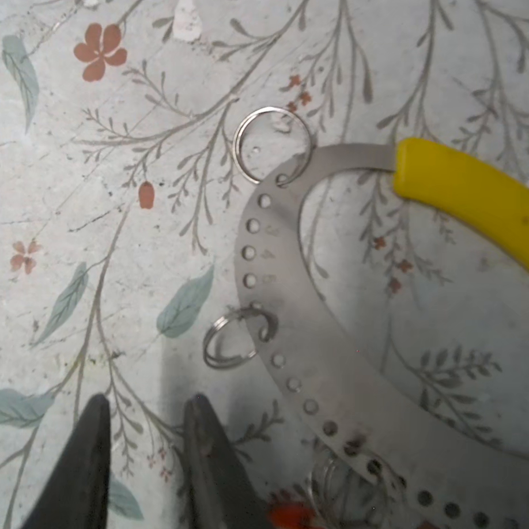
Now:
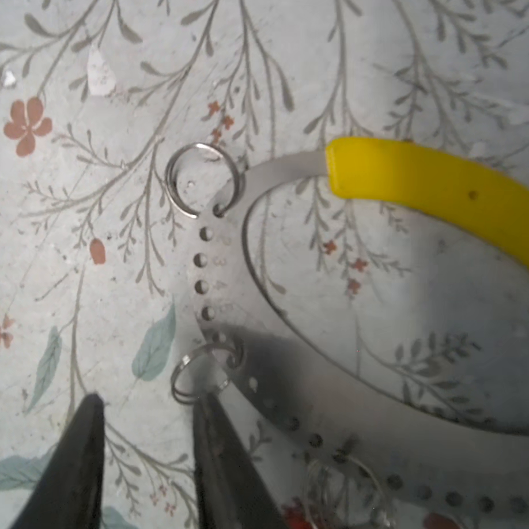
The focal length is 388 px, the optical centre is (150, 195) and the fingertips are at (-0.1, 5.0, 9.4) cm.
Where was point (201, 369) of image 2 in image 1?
[230, 336]
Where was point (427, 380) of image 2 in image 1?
[446, 390]
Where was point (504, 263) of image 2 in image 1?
out of view
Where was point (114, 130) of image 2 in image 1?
[189, 78]
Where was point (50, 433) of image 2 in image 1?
[54, 372]
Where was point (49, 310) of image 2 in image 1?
[82, 244]
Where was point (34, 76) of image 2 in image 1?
[118, 4]
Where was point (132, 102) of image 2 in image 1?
[214, 56]
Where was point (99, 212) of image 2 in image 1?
[156, 156]
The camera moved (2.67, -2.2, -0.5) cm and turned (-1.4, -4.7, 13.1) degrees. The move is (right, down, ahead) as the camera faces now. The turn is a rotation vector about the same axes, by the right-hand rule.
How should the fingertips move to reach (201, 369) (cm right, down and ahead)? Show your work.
Match in image 1: (230, 336)
Lens distortion: small
Without the rotation = (230, 336) rotated by (1.4, 4.7, -13.1) degrees = (292, 303)
Shift in x = 292 − 201 = 91 px
Pixels from centre = 292 − 150 = 142 px
Depth = (focal length × move right − pixels from centre × move ahead) ÷ shift = (388 × 2.67 − 142 × (-0.5)) ÷ 91 = (1035.96 − (-71)) ÷ 91 = 1106.96 ÷ 91 = 12.2 cm
Right of the camera ≈ 1.6 cm
Down from the camera ≈ 5.1 cm
From the fingertips = (right, down, depth) − fingertips = (1.6, 5.1, 12.2) − (-0.1, 5.0, 9.4) = (1.7, 0.1, 2.8) cm
Between the fingers? no
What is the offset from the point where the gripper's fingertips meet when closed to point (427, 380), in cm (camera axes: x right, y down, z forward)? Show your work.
Match in image 1: (446, 390)
Lens distortion: small
Without the rotation = (446, 390) rotated by (1.4, 4.7, -13.1) degrees = (535, 312)
Shift in x = 535 − 427 = 108 px
Pixels from centre = 535 − 150 = 385 px
Depth = (focal length × move right − pixels from centre × move ahead) ÷ shift = (388 × 2.67 − 385 × (-0.5)) ÷ 108 = (1035.96 − (-192.5)) ÷ 108 = 1228.46 ÷ 108 = 11.4 cm
Right of the camera ≈ 8.2 cm
Down from the camera ≈ 5.1 cm
From the fingertips = (right, down, depth) − fingertips = (8.2, 5.1, 11.4) − (-0.1, 5.0, 9.4) = (8.3, 0.1, 2.0) cm
Between the fingers? no
